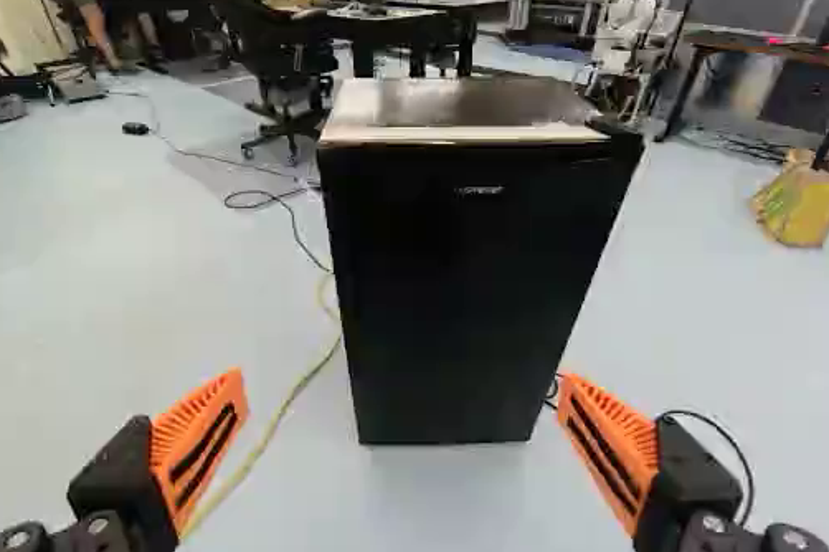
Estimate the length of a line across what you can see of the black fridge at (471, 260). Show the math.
Physical span ≈ 45.4 cm
Endpoints: (332, 262), (599, 259)
Apparent span = sqrt((599 - 332)^2 + (262 - 259)^2) = 267 px
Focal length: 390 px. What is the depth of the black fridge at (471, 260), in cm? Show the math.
Distance from the camera = focal length * physical span / apparent span = 390 * 45.4 / 267 = 66.3 cm
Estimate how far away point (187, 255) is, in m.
1.750
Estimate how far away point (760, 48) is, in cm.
225.4
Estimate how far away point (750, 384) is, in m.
1.217
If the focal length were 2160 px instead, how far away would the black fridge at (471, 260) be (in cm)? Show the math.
Distance from the camera = focal length * physical span / apparent span = 2160 * 45.4 / 267 = 367.3 cm
